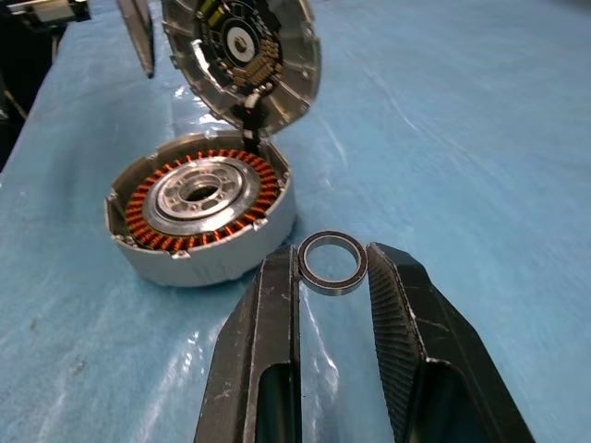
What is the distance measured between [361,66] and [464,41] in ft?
0.366

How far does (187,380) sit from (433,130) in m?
0.218

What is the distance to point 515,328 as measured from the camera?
0.149 meters

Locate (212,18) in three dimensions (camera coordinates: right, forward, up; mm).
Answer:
(-38, 173, 98)

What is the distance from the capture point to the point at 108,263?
0.635 feet

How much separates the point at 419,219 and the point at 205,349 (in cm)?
12.6

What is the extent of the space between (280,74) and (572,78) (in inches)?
10.11

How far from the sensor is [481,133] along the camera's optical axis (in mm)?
246

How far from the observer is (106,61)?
40.1cm

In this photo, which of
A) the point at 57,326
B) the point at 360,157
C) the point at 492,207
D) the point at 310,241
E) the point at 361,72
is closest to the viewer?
the point at 310,241

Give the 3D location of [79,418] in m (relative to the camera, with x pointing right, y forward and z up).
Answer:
(-0.083, 0.140, -0.076)

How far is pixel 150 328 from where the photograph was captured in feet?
0.540

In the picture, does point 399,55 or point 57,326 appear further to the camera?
point 399,55

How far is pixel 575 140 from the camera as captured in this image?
231 mm

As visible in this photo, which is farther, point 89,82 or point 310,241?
point 89,82

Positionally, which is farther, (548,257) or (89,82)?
(89,82)

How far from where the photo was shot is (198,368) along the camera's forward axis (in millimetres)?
150

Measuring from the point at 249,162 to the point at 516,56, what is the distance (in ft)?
0.912

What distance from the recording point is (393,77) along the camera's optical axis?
314mm

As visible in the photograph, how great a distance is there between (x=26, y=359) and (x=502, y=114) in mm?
320

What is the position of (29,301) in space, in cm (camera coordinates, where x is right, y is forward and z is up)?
(-13.2, 18.1, -4.0)

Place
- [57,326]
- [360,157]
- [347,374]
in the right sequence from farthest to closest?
[360,157]
[57,326]
[347,374]

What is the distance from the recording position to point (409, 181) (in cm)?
21.7
